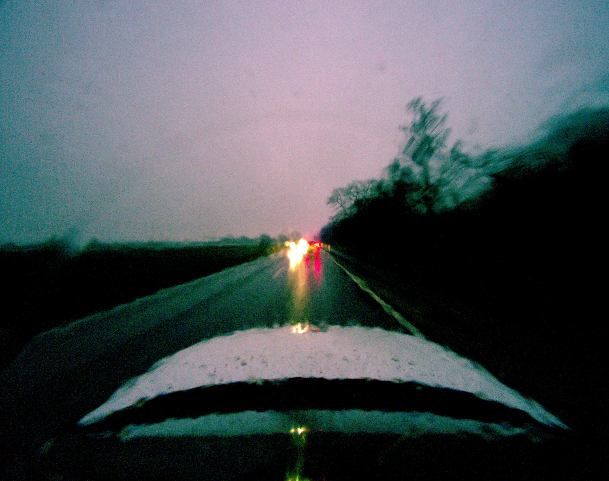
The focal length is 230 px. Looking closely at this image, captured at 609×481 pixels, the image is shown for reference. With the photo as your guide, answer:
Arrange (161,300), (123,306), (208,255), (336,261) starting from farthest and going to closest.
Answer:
(208,255) > (336,261) > (161,300) > (123,306)

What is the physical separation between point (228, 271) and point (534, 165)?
15879 millimetres

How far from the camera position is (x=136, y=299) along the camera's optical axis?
285 inches

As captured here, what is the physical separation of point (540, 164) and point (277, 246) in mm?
31442

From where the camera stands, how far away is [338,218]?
4079 cm

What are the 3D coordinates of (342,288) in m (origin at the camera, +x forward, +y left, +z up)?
(7.17, -1.08, -1.55)

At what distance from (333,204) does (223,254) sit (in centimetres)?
2292

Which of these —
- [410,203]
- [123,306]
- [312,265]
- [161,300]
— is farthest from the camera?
[312,265]

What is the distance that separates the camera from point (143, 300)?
686 cm

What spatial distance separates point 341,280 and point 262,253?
1248 inches

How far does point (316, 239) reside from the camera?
79.2 feet

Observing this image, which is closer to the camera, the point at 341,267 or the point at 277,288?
the point at 277,288

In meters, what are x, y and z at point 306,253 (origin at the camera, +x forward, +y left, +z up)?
(23.97, 0.24, -1.49)

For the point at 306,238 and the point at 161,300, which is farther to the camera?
the point at 306,238

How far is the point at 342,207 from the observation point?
133 feet

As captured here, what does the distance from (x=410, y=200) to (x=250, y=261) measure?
45.0 ft

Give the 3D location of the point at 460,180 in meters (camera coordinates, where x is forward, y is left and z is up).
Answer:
(17.00, -11.29, 4.36)

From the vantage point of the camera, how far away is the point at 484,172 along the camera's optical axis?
11.3 meters

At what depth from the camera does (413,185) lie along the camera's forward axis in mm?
21094

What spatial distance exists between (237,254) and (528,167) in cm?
4096

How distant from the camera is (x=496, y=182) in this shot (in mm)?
10456

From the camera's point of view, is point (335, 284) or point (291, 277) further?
point (291, 277)

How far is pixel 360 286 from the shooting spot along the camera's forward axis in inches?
307
